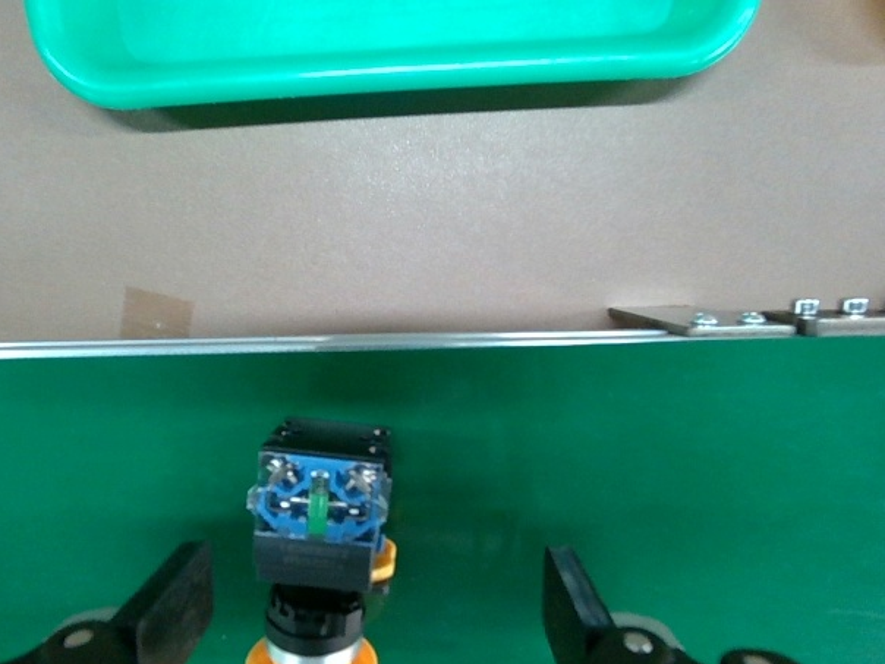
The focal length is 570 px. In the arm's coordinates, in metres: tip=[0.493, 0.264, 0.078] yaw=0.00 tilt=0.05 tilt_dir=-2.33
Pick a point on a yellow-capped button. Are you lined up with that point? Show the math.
Yellow-capped button: pixel (321, 563)
Where the gripper would land: (382, 560)
Gap right in the picture ≈ -0.014 m
Gap up in the picture ≈ 0.009 m
Picture right, in the arm's axes = (cos(yaw), sin(yaw)) = (cos(0.00), sin(0.00)) = (1.000, 0.000)
Picture up, in the arm's axes = (-sin(yaw), cos(yaw)) = (0.000, 1.000)
Move = gap right * picture right + gap up * picture up = -0.014 * (1.000, 0.000) + 0.009 * (0.000, 1.000) = (-0.014, 0.009) m
New position = tip + move = (0.493, 0.264) + (-0.014, 0.009) = (0.479, 0.273) m
Length of the move = sqrt((-0.014)^2 + 0.009^2) = 0.017 m
Lined up (within 0.02 m)? 0.017 < 0.02, so yes
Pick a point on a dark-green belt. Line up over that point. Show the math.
Dark-green belt: pixel (680, 485)
Where the gripper would land: (382, 560)
Gap right in the picture ≈ 0.091 m
Gap up in the picture ≈ 0.017 m
Picture right, in the arm's axes = (cos(yaw), sin(yaw)) = (cos(0.00), sin(0.00)) = (1.000, 0.000)
Picture up, in the arm's axes = (-sin(yaw), cos(yaw)) = (0.000, 1.000)
Move = gap right * picture right + gap up * picture up = 0.091 * (1.000, 0.000) + 0.017 * (0.000, 1.000) = (0.091, 0.017) m
New position = tip + move = (0.493, 0.264) + (0.091, 0.017) = (0.584, 0.281) m
Length of the move = sqrt(0.091^2 + 0.017^2) = 0.093 m
Lined up to begin with (within 0.02 m)? 0.093 >= 0.02, so no
